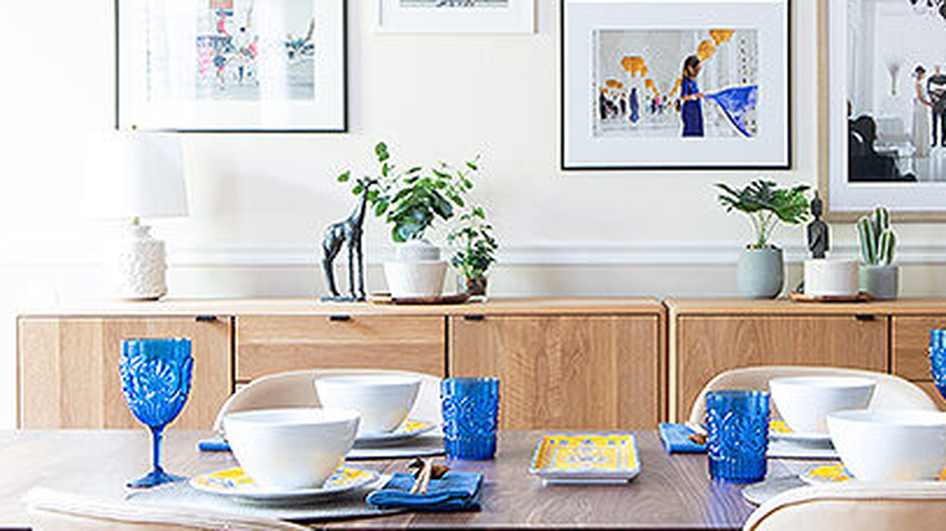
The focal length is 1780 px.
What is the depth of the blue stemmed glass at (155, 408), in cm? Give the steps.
Endpoints: (155, 338), (155, 488)
Physical size ~ 18.5 cm
Size in pixels = 488 - 338 = 150 px
Depth = focal length * physical size / size in pixels = 1780 * 18.5 / 150 = 219.5 cm
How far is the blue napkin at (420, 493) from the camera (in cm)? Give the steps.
Endpoints: (366, 496), (480, 495)
Physical size ~ 12.6 cm
Size in pixels = sqrt((480 - 366)**2 + (496 - 495)**2) = 114 px
Depth = focal length * physical size / size in pixels = 1780 * 12.6 / 114 = 196.7 cm
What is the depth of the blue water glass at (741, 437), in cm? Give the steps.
Endpoints: (736, 388), (736, 485)
Physical size ~ 11.6 cm
Size in pixels = 485 - 388 = 97 px
Depth = focal length * physical size / size in pixels = 1780 * 11.6 / 97 = 212.9 cm
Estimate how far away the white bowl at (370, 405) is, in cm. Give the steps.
Endpoints: (315, 389), (420, 389)
Physical size ~ 14.8 cm
Size in pixels = 420 - 315 = 105 px
Depth = focal length * physical size / size in pixels = 1780 * 14.8 / 105 = 250.9 cm
